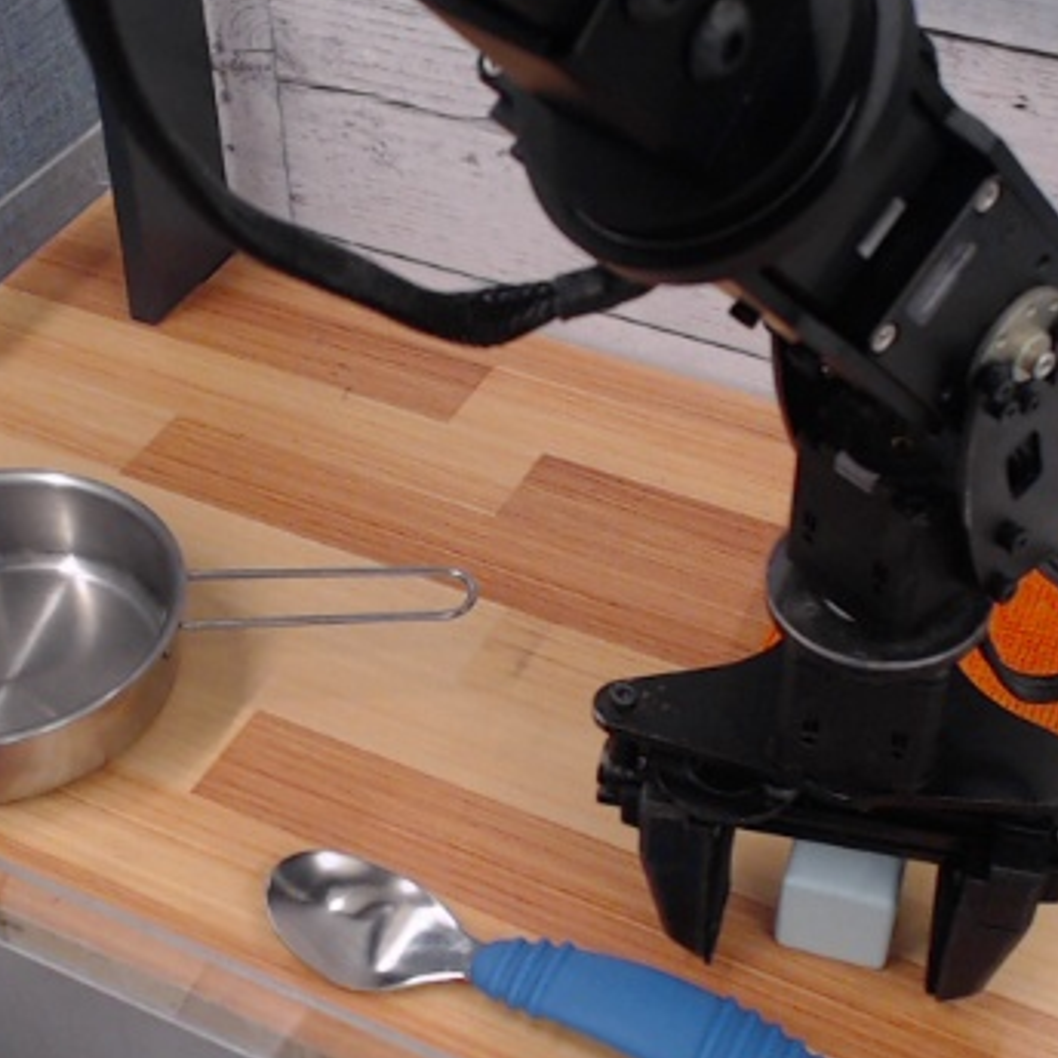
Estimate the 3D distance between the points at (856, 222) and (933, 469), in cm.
7.2
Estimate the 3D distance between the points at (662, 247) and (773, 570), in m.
0.121
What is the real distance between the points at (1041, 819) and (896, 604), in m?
0.076
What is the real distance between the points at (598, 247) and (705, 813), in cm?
17.7
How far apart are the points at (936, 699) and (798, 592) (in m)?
0.032
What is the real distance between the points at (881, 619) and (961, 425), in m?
0.049
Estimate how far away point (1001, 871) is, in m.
0.360
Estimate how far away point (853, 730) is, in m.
0.344
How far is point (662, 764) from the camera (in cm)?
37.5
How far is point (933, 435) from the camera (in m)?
0.273
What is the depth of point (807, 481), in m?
0.313
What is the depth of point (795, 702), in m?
0.342
